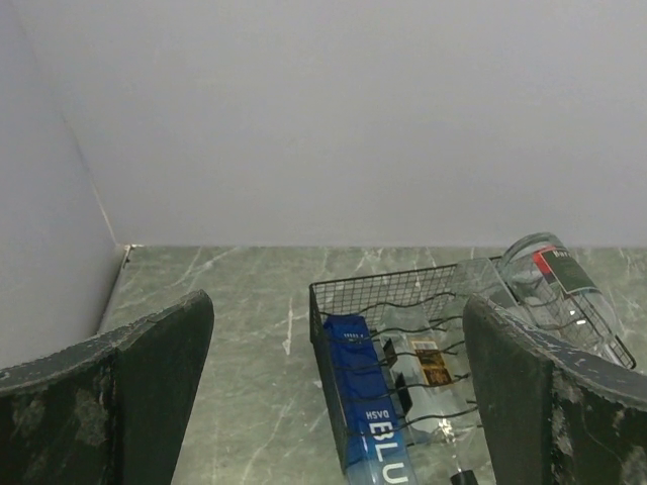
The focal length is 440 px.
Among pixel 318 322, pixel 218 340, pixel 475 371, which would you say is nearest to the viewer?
pixel 475 371

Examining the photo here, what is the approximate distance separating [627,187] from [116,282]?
2.971ft

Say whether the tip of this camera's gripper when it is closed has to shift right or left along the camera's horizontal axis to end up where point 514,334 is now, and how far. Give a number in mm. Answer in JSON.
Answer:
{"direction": "right", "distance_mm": 41}

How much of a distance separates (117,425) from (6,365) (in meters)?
0.537

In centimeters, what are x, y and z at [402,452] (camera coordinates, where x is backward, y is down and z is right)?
(-50.3, 24.6, 9.3)

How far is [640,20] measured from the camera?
1.767 feet

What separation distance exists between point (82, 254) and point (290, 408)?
39.4 centimetres

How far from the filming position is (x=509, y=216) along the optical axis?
2.569 ft

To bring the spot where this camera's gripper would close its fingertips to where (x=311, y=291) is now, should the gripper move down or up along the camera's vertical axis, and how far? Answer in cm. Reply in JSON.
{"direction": "down", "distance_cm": 4.5}

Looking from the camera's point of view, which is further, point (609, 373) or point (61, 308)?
point (61, 308)

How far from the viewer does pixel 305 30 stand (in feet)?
1.812

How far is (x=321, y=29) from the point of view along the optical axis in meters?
0.552

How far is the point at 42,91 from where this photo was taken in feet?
1.931

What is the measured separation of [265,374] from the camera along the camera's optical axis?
0.640m

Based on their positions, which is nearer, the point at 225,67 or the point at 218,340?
the point at 225,67

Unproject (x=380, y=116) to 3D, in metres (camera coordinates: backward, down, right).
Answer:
(-0.640, -0.185, 0.085)

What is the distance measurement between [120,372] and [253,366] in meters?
0.582

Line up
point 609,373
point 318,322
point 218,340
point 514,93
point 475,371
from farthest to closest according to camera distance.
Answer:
point 218,340
point 514,93
point 318,322
point 475,371
point 609,373

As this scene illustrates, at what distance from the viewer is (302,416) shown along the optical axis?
599mm

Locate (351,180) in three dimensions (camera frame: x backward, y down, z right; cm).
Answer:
(-72.2, -10.2, 4.7)

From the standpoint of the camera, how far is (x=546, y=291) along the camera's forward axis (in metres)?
0.528

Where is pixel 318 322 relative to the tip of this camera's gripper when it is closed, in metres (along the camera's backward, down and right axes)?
(-0.412, 0.084, -0.010)

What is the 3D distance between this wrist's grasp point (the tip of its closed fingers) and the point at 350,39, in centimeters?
49.7

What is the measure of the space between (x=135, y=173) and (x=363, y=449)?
53.0 centimetres

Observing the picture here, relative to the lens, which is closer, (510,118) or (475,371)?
(475,371)

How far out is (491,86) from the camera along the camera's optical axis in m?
0.605

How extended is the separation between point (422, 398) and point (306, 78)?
17.65 inches
